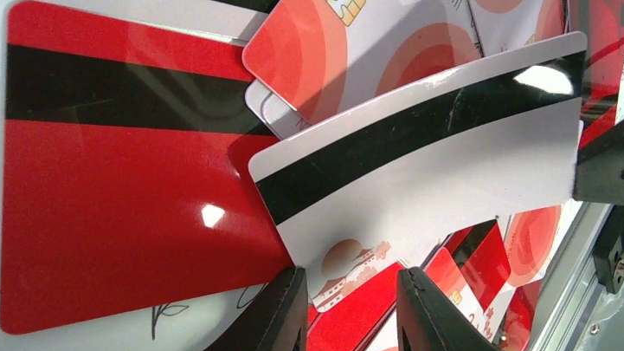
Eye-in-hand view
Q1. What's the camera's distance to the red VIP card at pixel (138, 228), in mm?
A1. 70 mm

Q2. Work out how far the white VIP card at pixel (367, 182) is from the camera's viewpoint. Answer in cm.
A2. 9.4 cm

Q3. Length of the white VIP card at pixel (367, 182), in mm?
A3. 83 mm

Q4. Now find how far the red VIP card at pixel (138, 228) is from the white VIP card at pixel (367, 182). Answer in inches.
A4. 2.0 in

